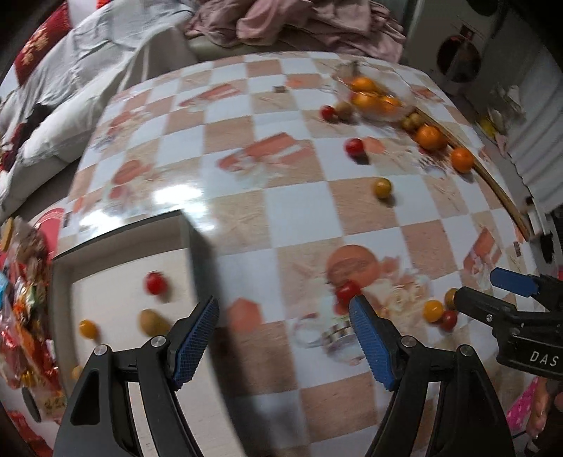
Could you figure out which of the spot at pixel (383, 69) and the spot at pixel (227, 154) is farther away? The spot at pixel (383, 69) is more distant.
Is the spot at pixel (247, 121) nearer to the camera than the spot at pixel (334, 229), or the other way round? The spot at pixel (334, 229) is nearer the lens.
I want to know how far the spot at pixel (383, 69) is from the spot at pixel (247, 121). approx 35.1 centimetres
